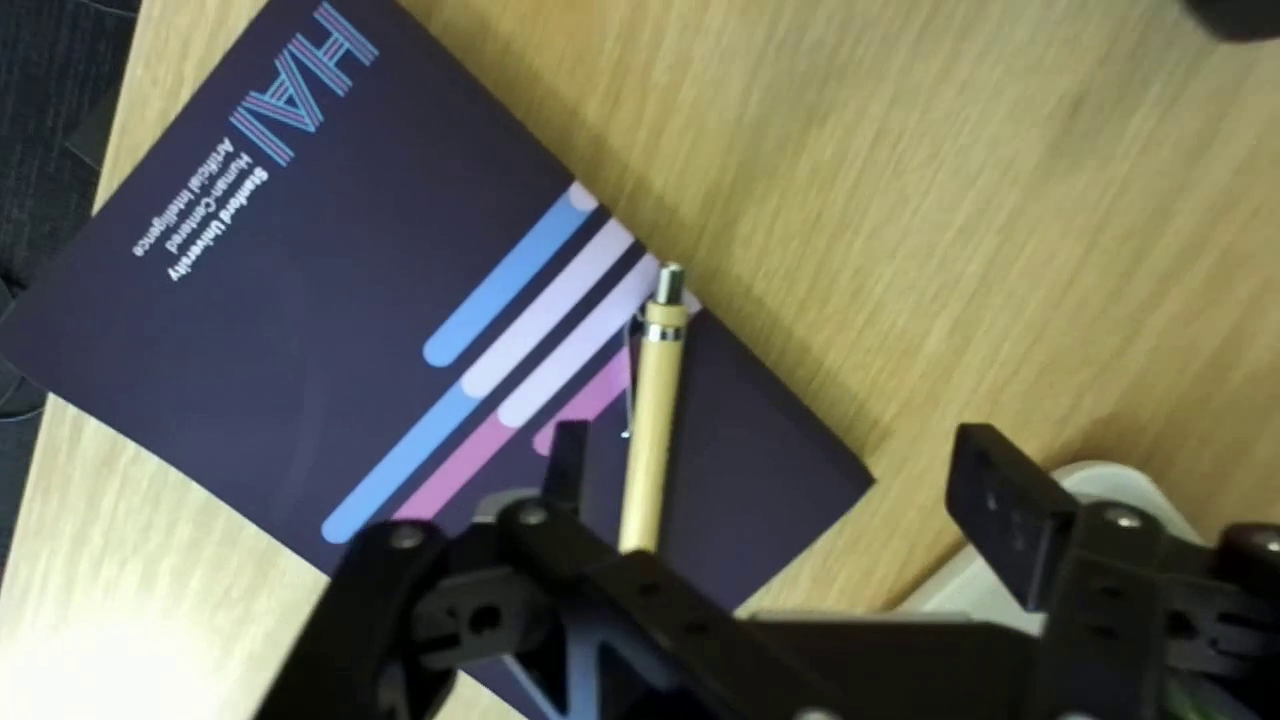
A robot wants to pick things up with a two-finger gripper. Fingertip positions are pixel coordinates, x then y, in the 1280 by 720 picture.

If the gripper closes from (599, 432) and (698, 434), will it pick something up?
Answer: Yes

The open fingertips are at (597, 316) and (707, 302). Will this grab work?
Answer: No

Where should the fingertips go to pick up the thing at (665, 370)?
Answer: [[597, 422], [703, 418]]

